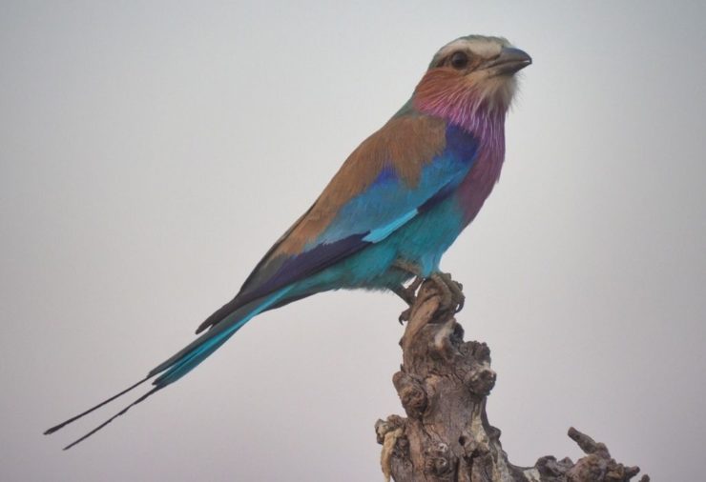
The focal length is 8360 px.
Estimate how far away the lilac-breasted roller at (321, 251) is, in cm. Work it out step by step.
Opposite edges: (64, 449), (493, 36)
True size ≈ 32.1 cm
Size in the image = √((493 − 64)² + (449 − 36)²) = 595 px
Distance from the camera = focal length × true size ÷ size in the image = 8360 × 32.1 ÷ 595 = 451.0 cm
